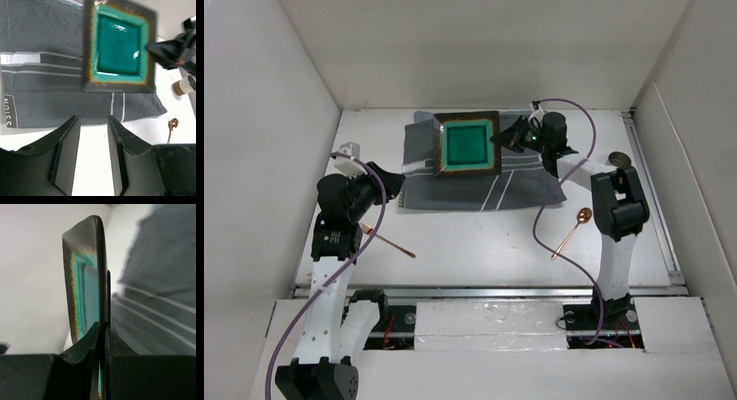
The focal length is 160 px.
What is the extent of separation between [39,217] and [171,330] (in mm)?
602

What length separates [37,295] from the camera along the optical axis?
0.71 meters

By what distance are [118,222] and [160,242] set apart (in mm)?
300

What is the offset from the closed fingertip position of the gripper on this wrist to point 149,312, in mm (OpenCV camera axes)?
(98, 0, 169)

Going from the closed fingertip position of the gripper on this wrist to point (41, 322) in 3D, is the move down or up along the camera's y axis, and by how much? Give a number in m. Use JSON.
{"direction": "down", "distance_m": 0.075}

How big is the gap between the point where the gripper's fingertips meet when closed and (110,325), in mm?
22

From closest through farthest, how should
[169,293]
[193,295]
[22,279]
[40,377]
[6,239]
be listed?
[40,377]
[193,295]
[169,293]
[6,239]
[22,279]

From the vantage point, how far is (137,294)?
36.1 cm

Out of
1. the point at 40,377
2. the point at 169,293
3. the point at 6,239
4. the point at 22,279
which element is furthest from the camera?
the point at 22,279

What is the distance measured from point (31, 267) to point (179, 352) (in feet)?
2.01

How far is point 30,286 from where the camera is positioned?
2.262 feet

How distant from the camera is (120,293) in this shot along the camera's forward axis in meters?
0.43

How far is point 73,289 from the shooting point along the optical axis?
0.801 ft

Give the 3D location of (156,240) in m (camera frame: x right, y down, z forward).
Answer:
(0.124, -0.132, 0.336)

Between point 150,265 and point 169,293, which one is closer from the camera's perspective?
point 169,293

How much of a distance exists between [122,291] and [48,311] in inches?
17.51

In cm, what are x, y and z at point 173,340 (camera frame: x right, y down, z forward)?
(13.0, 6.6, 26.6)

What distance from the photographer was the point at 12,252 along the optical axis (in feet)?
2.05

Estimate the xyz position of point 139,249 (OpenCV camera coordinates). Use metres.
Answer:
(0.103, -0.130, 0.398)

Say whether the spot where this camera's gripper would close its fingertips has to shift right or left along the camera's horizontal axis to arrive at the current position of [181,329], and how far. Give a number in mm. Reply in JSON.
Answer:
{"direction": "right", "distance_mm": 134}

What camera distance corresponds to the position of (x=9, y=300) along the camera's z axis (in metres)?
0.69

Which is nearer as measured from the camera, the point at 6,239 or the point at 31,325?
the point at 6,239

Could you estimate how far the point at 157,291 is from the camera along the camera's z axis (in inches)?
12.14

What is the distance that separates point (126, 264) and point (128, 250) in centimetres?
4.4

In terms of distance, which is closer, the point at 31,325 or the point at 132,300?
the point at 132,300

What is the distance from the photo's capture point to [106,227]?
668 millimetres

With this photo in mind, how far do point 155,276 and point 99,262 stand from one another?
0.772 feet
